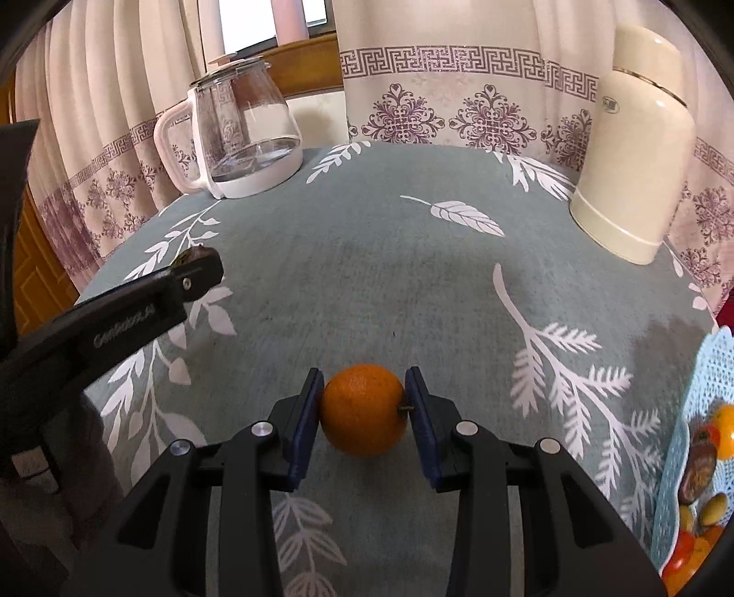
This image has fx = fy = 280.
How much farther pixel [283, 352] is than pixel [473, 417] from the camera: 4 cm.
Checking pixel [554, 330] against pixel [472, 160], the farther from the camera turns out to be pixel [472, 160].
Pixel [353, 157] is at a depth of 36 cm.
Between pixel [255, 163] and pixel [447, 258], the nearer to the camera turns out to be pixel [447, 258].
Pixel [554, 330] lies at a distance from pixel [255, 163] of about 37 cm.
